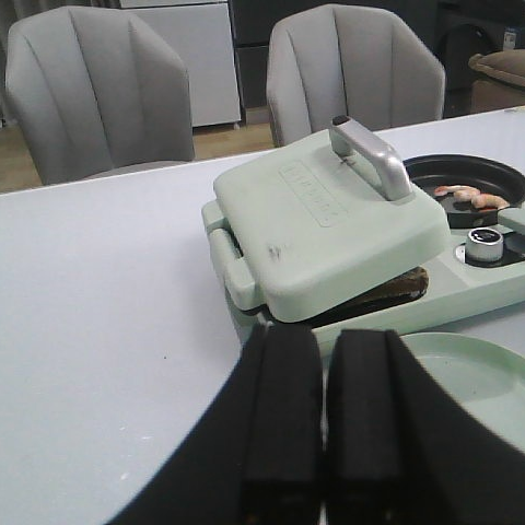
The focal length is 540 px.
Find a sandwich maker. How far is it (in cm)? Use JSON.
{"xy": [333, 240], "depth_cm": 43.6}
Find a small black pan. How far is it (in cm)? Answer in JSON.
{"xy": [430, 172], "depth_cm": 67.7}
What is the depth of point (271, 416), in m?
0.08
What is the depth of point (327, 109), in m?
1.44
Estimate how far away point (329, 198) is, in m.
0.49
